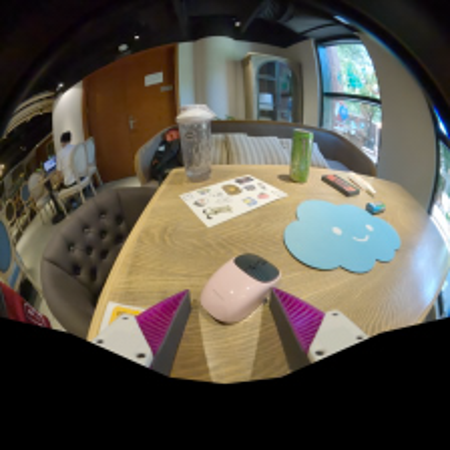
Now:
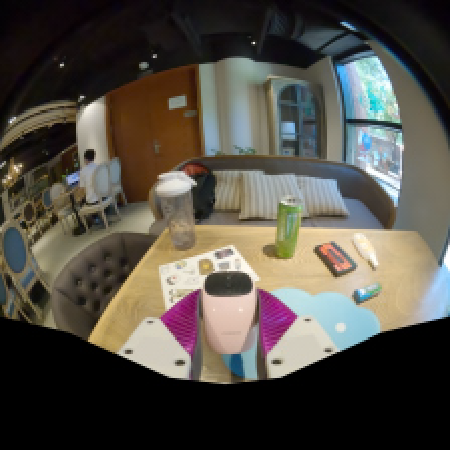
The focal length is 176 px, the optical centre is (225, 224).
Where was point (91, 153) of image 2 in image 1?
[67, 135]
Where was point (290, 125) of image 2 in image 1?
[267, 97]
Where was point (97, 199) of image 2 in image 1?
[75, 180]
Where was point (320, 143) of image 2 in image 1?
[296, 114]
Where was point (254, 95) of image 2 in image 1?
[231, 69]
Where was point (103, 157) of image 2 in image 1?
[78, 139]
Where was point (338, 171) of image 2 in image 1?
[318, 136]
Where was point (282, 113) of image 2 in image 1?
[260, 86]
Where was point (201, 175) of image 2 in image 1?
hidden
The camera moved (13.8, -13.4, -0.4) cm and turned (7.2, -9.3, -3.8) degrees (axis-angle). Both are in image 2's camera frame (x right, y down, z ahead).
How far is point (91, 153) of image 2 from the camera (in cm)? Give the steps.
Same point in image 1: (67, 135)
Lens distortion: too large to triangulate
Depth ≈ 203.8 cm
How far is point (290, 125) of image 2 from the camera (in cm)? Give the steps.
Same point in image 1: (267, 97)
Lens distortion: too large to triangulate
Depth ≈ 208.6 cm
